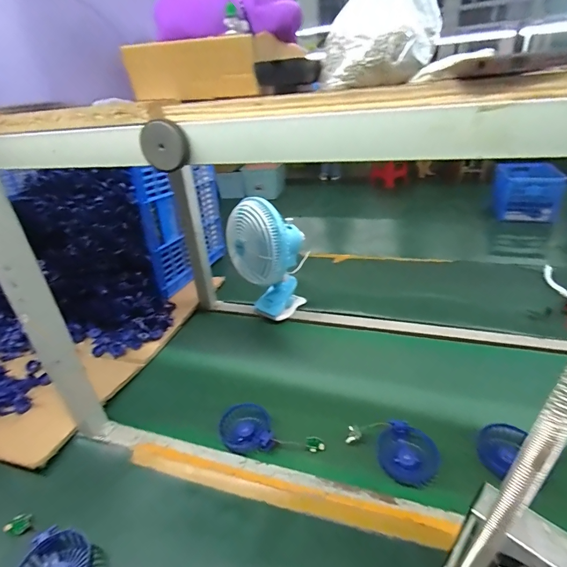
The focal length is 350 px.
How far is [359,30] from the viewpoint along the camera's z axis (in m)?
0.30

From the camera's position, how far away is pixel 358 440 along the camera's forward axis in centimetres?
57.8

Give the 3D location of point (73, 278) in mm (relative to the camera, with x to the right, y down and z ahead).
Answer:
(-552, -12, 918)

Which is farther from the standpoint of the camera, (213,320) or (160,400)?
(213,320)

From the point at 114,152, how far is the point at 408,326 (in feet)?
2.36

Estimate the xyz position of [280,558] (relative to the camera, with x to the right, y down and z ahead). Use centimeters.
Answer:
(-0.4, 35.2, 44.7)

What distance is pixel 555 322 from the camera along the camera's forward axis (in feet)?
2.56

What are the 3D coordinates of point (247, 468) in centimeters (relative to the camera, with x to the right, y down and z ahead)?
(-5.8, 29.8, 56.2)

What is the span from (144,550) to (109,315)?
551 millimetres

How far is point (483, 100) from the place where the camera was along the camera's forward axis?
0.846 ft

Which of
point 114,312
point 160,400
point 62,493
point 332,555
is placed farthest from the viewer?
point 114,312

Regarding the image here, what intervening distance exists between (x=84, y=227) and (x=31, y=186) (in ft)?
0.78

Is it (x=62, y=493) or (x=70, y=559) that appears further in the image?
(x=62, y=493)

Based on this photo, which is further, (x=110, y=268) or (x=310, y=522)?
(x=110, y=268)

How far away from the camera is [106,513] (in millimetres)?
508

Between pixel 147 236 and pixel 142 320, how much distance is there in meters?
0.23

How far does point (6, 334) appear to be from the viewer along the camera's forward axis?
0.85 metres

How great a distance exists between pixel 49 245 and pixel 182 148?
92.6 cm

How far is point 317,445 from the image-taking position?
0.58m

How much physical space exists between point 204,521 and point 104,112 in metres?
0.53

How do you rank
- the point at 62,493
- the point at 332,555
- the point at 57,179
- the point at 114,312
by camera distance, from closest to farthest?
the point at 332,555 < the point at 62,493 < the point at 114,312 < the point at 57,179

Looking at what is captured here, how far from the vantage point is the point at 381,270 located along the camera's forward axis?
1114 millimetres

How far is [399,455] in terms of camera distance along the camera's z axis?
1.801 ft
